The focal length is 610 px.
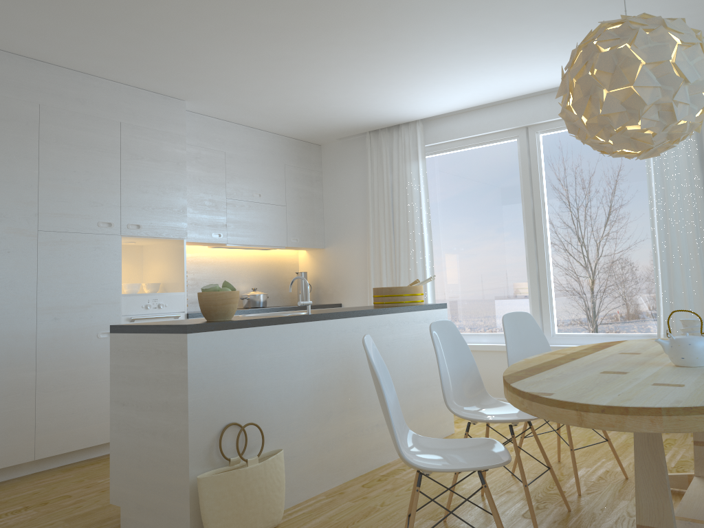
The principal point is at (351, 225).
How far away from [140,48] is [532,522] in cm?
352

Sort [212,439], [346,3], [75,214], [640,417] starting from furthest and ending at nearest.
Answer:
[75,214] > [346,3] > [212,439] > [640,417]

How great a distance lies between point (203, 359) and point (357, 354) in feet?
3.79

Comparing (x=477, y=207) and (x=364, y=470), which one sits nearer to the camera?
(x=364, y=470)

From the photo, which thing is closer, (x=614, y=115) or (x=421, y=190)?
(x=614, y=115)

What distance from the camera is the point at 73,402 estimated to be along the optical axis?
405 cm

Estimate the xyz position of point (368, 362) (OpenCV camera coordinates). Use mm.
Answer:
(59, 481, 2135)

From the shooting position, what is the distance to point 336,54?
4.22 metres

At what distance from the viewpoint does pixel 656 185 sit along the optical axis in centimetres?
464

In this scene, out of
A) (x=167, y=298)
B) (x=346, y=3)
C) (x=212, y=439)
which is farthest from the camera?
(x=167, y=298)

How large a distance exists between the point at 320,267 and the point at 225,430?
12.9 ft

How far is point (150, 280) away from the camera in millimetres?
5168

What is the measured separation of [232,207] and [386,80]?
189 cm

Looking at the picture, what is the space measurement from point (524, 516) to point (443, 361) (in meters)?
0.78

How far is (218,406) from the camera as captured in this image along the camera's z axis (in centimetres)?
276

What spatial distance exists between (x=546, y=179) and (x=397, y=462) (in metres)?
2.81

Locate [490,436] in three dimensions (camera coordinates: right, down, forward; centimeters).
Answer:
(98, 150, 431)

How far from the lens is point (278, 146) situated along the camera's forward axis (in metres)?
6.22

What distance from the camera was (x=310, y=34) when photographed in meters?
3.87

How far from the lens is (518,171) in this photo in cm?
548

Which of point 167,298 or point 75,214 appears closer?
point 75,214

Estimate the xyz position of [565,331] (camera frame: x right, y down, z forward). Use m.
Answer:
(1.80, 0.90, 5.14)

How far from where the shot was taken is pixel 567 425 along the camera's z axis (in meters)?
3.20
